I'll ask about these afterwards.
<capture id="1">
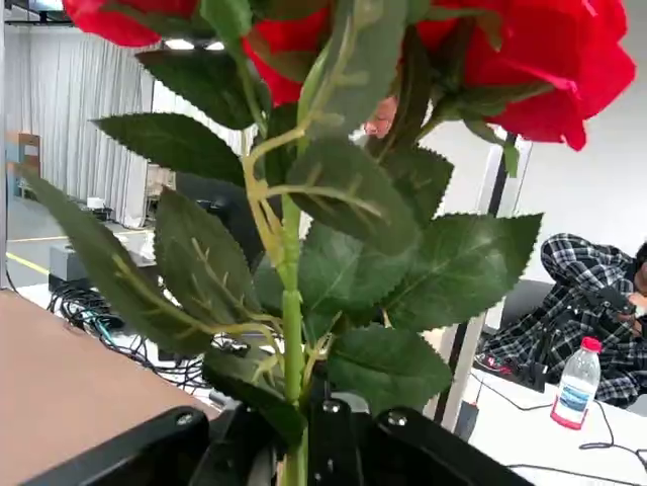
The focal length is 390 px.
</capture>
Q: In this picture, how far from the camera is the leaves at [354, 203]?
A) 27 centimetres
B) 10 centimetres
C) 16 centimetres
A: B
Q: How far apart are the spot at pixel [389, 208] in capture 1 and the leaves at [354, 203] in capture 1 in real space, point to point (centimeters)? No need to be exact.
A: 1 centimetre
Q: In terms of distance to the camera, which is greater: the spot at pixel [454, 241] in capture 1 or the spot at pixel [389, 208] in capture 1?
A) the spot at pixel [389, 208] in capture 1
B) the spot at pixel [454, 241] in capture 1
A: B
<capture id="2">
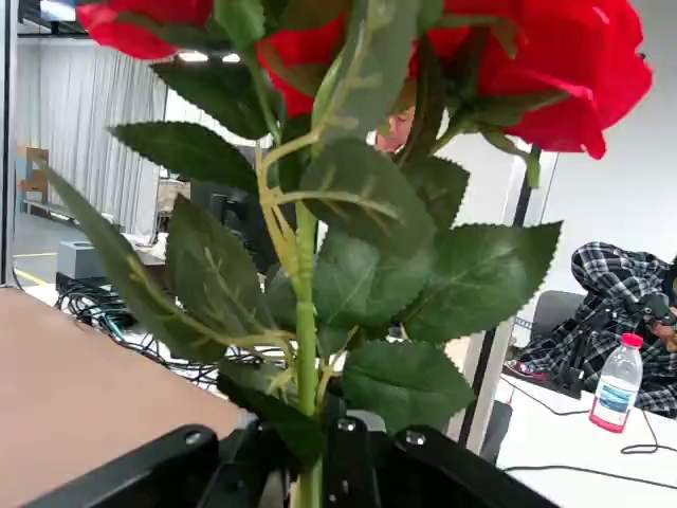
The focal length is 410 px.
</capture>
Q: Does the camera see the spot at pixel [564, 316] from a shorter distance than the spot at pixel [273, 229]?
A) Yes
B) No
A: B
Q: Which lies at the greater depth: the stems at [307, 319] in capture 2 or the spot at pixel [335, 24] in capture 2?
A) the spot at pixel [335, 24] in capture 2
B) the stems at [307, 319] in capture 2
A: B
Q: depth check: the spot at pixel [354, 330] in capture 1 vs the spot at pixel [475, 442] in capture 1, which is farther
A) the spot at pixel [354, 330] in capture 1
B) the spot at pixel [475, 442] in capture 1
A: B
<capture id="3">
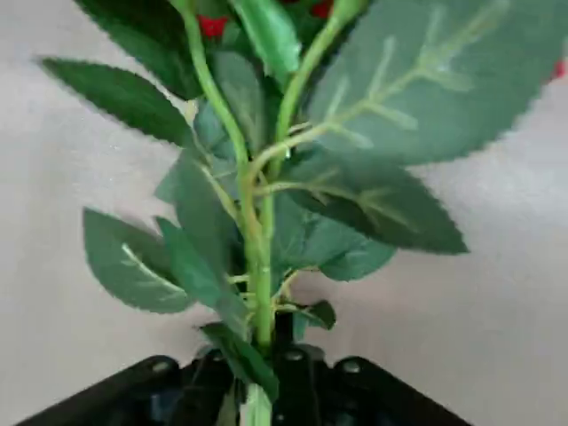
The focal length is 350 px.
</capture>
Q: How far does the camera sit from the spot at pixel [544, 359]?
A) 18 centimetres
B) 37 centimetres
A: A
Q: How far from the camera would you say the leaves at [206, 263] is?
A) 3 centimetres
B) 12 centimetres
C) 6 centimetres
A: B
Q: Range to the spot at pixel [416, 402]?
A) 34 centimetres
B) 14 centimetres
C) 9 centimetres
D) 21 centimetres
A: C
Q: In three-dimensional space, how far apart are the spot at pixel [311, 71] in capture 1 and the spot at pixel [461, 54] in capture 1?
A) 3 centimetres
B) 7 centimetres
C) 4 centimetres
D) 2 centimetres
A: C
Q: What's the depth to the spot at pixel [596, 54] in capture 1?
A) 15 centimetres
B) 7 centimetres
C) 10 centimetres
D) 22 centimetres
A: C
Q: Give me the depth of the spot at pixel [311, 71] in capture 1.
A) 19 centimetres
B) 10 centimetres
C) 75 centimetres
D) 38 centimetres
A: B
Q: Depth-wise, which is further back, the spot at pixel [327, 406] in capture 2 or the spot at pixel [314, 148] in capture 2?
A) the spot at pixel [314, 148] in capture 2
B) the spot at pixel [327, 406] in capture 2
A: B
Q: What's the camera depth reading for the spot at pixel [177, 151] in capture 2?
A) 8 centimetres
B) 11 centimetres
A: B
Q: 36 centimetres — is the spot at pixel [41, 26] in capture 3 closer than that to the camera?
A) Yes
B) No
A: A
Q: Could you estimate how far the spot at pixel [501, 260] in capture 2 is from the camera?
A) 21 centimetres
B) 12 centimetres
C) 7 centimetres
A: B
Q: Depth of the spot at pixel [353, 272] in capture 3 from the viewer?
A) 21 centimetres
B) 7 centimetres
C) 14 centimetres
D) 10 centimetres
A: C
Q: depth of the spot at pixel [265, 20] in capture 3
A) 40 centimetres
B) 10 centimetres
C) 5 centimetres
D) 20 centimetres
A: B
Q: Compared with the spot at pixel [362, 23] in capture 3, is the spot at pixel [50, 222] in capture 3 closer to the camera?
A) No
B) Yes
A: A
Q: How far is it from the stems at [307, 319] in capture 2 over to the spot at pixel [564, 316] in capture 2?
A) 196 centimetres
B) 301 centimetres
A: A
